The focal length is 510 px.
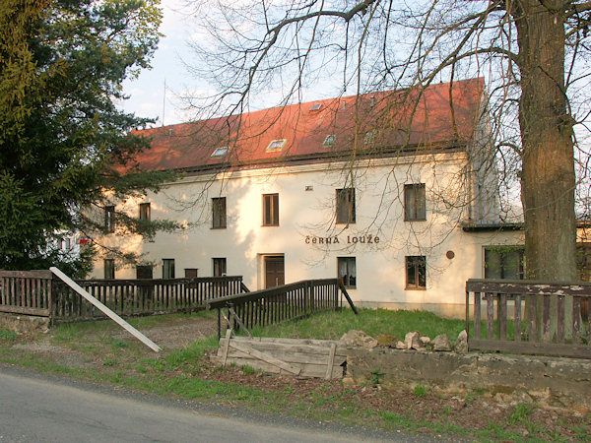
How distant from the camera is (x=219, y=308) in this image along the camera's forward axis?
8.54m

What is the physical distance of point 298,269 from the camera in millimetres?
22672

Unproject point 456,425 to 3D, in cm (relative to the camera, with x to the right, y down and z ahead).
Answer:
(175, 223, 552)

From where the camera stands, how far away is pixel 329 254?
21844 millimetres

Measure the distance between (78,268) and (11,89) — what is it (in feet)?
18.8

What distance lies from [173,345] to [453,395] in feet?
18.8

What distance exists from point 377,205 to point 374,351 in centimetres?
1445

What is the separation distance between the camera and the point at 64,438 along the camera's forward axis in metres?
5.02

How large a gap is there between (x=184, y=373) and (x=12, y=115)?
854cm

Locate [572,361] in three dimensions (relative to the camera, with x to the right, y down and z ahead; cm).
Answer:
(320, 162, 585)

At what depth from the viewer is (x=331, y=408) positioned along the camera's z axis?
624cm

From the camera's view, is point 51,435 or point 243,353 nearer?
point 51,435

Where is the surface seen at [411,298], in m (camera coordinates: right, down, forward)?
(4.63, 3.10, 20.30)

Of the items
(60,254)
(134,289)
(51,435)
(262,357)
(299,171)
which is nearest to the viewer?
(51,435)

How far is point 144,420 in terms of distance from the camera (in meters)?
5.73

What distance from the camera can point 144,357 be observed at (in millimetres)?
8852

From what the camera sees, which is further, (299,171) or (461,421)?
(299,171)

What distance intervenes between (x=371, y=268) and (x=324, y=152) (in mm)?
5242

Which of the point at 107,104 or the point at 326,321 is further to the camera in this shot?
the point at 107,104

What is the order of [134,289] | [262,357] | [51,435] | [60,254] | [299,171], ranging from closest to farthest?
[51,435] → [262,357] → [134,289] → [60,254] → [299,171]

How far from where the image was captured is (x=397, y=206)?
20.1 m

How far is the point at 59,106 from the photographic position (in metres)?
15.4

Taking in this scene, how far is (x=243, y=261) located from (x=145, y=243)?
606 centimetres
